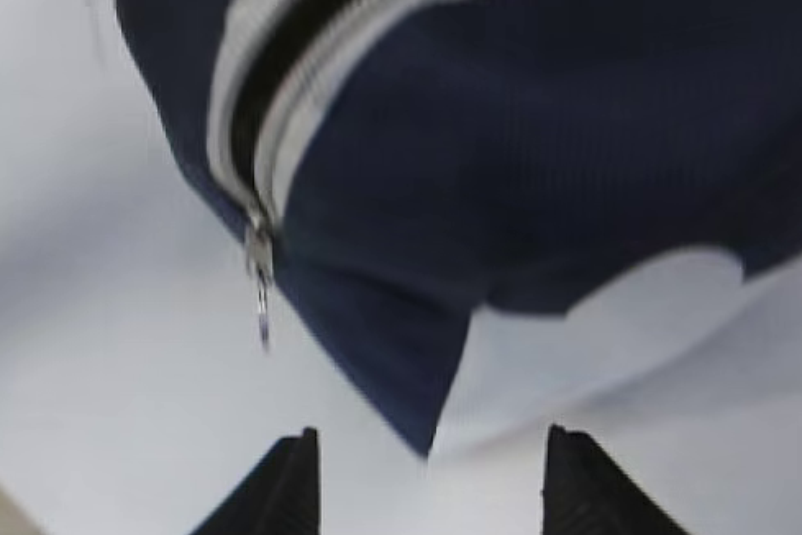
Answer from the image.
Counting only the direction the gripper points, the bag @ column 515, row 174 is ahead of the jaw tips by 2.3 cm.
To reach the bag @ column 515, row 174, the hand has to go right.
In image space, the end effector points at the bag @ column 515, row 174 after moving up.
